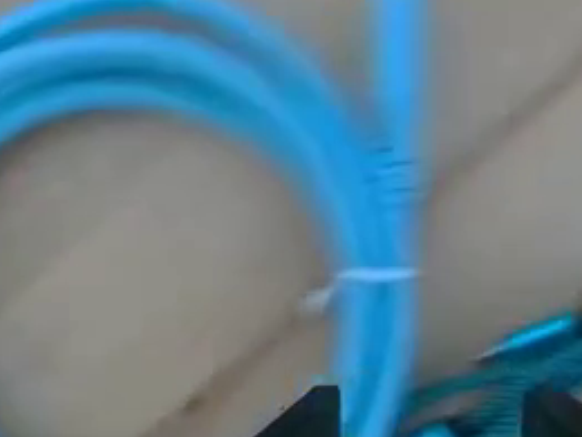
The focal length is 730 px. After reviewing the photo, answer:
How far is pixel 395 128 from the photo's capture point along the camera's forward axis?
0.163 m

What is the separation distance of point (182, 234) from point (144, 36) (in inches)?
1.82

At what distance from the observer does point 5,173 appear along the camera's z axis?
0.603 ft

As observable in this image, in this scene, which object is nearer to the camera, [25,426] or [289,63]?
[289,63]

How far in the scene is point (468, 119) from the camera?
0.176 metres

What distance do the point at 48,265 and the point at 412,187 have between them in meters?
0.091

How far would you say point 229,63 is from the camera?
16.3 cm

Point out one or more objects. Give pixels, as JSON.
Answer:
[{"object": "coiled light-blue cable", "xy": [88, 254]}]

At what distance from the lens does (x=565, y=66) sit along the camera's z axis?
0.174 meters

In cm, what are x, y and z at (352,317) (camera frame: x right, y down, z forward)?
(1.4, 2.2, 15.9)

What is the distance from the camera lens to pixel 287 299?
180 mm

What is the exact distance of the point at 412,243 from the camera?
0.177 meters

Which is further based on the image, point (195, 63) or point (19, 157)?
point (19, 157)

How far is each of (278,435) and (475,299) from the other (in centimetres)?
10.3

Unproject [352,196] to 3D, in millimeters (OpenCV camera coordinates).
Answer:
(14, -5, 158)

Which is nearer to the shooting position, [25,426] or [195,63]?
[195,63]

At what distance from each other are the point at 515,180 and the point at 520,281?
0.025 m

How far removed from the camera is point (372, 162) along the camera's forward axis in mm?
161
